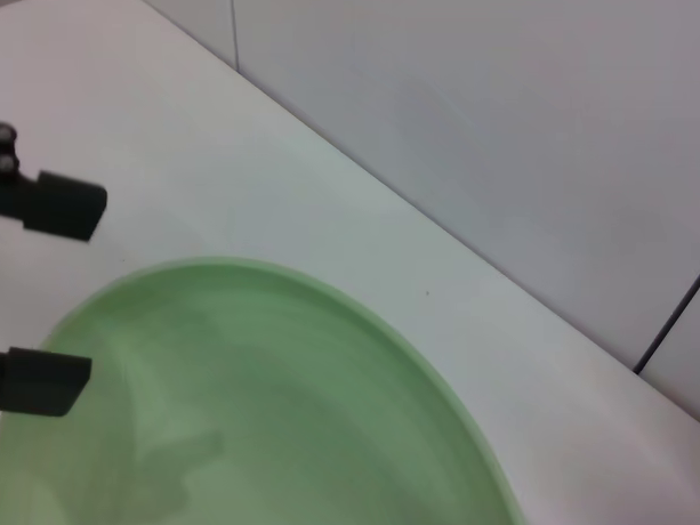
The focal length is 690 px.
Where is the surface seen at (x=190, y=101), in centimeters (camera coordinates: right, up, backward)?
(-13.2, 13.3, -57.2)

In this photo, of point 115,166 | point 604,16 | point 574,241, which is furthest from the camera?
point 115,166

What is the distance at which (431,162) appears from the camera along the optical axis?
0.469 metres

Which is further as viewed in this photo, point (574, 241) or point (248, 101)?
point (248, 101)

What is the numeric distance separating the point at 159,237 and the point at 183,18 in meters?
0.253

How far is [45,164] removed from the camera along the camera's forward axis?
0.512 metres

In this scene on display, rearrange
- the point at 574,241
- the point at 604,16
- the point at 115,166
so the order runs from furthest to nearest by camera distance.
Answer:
the point at 115,166, the point at 574,241, the point at 604,16

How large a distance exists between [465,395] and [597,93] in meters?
0.182

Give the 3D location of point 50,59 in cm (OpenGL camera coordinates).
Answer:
(-25.5, 17.3, -59.6)

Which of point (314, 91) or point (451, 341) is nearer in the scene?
point (451, 341)

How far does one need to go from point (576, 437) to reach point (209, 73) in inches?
16.33

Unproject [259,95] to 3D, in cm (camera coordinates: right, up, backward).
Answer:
(-7.6, 14.1, -58.3)

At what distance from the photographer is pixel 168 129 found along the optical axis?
54.7 cm

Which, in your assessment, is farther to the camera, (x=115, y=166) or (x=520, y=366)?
(x=115, y=166)

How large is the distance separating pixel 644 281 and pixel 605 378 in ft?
0.228

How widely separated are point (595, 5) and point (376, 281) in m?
0.213

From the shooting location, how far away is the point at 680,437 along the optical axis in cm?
39.9

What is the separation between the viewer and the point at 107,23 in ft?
2.088

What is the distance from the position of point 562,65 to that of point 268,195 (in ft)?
0.763

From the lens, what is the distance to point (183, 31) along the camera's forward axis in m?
0.636

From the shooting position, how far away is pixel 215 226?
48.3 cm

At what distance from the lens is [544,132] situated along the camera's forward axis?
385 millimetres

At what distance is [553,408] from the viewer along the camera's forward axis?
406 millimetres
